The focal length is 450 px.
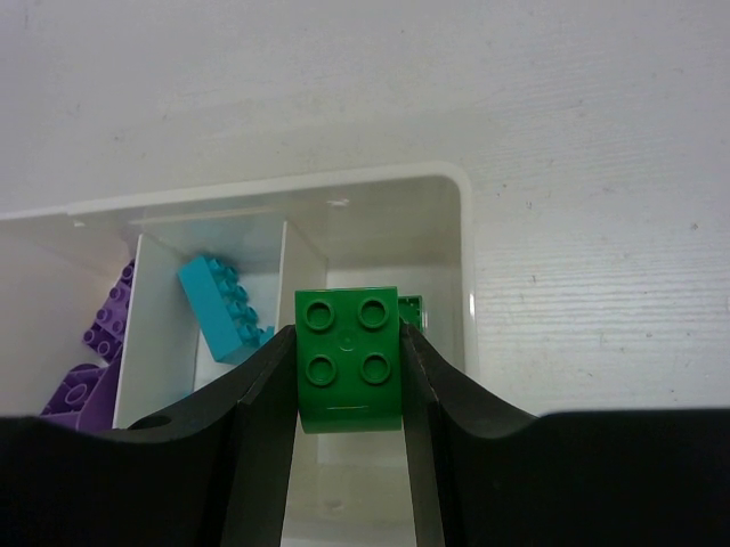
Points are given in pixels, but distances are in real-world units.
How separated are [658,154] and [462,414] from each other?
0.248 m

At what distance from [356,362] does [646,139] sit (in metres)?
0.229

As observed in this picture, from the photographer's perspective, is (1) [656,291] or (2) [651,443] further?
(1) [656,291]

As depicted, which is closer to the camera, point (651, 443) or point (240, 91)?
point (651, 443)

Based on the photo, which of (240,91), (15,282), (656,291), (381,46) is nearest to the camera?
(656,291)

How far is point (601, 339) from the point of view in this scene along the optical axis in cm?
23.6

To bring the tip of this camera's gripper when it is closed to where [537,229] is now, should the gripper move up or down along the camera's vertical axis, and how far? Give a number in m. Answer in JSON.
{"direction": "up", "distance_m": 0.046}

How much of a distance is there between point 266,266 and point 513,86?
19.4cm

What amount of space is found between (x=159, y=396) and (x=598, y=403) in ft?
0.767

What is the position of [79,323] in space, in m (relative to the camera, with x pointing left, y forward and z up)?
(0.189, 0.293, -0.031)

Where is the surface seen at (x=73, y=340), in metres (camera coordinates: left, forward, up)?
(0.190, 0.289, -0.041)

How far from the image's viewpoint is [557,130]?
270 mm

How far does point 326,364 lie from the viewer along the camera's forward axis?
134 mm

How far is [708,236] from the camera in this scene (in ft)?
0.772

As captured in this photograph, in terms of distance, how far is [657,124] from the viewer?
0.256 meters

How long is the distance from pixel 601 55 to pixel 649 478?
313 mm

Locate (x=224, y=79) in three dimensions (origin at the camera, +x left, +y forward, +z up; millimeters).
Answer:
(111, 346, 153)

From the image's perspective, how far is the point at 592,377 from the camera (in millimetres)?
233

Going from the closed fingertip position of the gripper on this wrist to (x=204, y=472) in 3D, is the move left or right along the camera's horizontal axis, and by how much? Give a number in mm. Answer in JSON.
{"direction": "left", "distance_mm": 16}

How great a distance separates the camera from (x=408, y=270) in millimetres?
269

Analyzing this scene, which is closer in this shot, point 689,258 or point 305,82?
point 689,258

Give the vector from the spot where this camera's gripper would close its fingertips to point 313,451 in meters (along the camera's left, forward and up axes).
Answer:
(0.025, 0.102, -0.079)

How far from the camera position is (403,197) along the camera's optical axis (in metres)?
0.199

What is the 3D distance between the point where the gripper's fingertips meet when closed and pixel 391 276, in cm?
12.5

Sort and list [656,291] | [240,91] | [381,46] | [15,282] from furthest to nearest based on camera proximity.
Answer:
[240,91] > [381,46] > [15,282] > [656,291]

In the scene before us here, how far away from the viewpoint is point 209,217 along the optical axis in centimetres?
22.3

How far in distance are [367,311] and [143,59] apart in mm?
358
